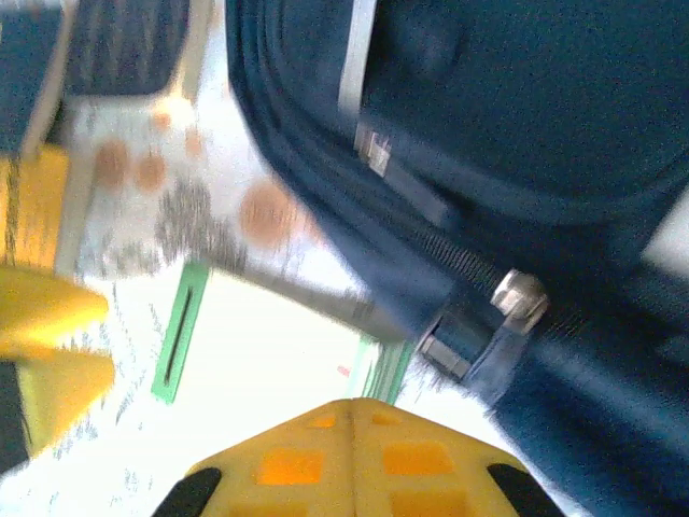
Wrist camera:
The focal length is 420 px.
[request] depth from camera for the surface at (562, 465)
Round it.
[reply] 14 cm.
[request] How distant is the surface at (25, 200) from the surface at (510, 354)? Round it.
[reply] 37 cm.
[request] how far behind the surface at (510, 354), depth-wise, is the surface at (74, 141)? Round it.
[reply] 19 cm.
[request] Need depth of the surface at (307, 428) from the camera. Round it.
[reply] 8 cm.
